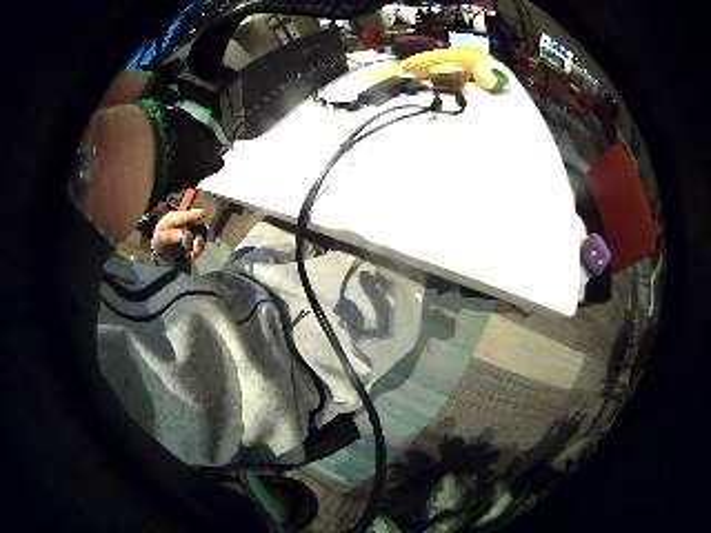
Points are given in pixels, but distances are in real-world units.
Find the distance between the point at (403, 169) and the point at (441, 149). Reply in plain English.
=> About 0.049 metres apart.
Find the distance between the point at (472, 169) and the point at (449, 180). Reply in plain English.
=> About 0.028 metres apart.
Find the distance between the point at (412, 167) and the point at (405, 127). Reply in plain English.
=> About 0.072 metres apart.
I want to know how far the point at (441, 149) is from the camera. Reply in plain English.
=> It's 0.145 metres away.
